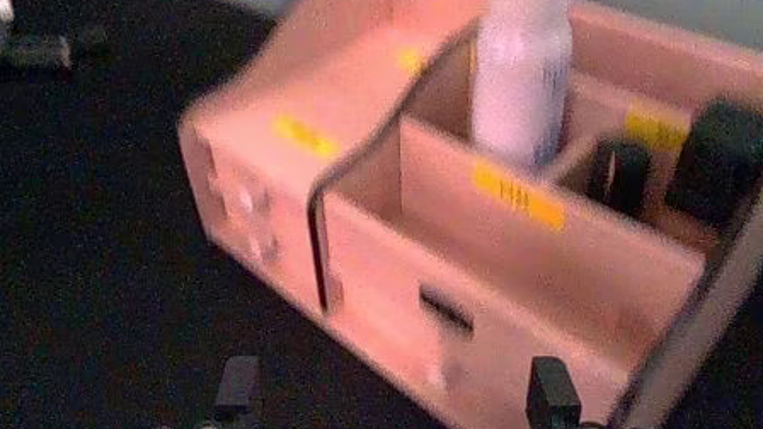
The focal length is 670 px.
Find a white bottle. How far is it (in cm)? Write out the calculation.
Location: (525, 36)
Edge pixels: (478, 50), (569, 58)
Span in pixels = sqrt((569 - 478)^2 + (58 - 50)^2) = 91 px
True span ≈ 4.1 cm
Distance from the camera = focal length * true span / span in pixels = 670 * 4.1 / 91 = 30.2 cm
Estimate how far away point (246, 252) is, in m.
0.418
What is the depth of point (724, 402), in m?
0.325
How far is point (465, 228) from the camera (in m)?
0.350
